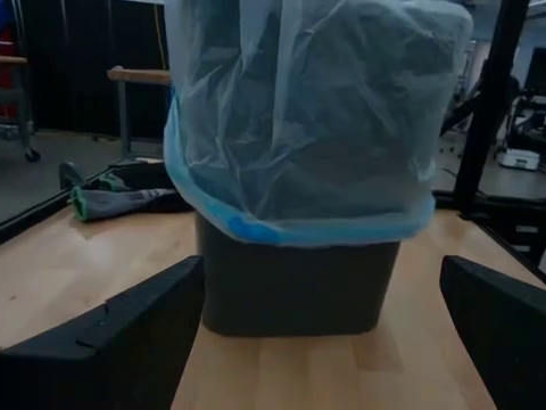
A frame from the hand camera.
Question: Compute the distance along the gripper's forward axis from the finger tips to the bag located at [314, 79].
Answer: Around 15.7 centimetres.

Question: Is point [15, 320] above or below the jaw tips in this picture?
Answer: Below.

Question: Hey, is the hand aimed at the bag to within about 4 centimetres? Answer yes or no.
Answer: No.

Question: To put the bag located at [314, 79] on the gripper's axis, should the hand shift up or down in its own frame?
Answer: Up.

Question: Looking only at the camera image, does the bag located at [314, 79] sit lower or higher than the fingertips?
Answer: Higher.

